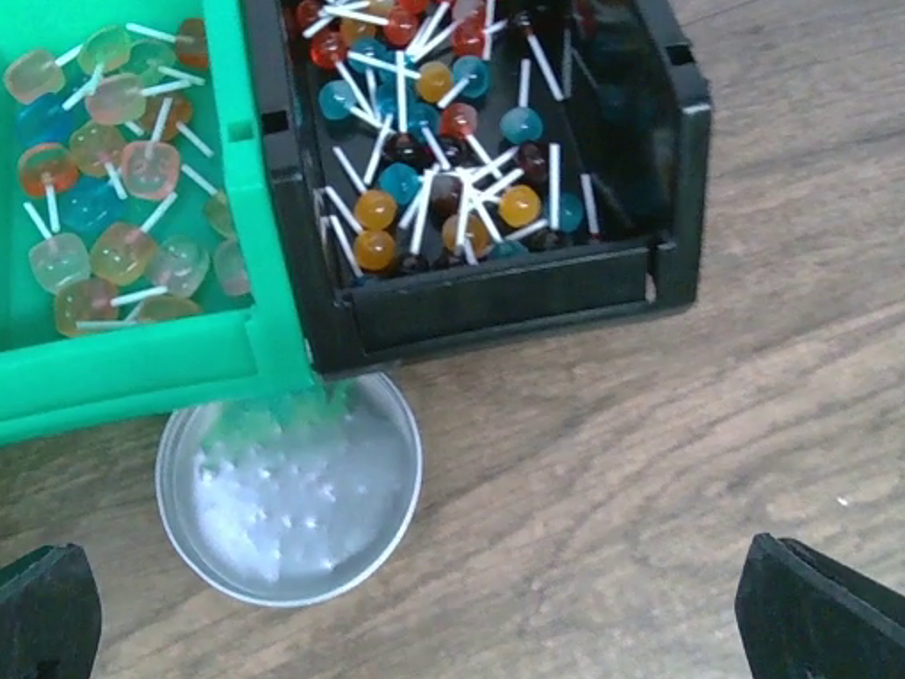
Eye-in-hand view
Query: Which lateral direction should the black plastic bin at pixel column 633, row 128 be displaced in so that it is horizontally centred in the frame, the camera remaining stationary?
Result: left
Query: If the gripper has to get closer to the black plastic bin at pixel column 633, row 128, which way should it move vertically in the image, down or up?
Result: up
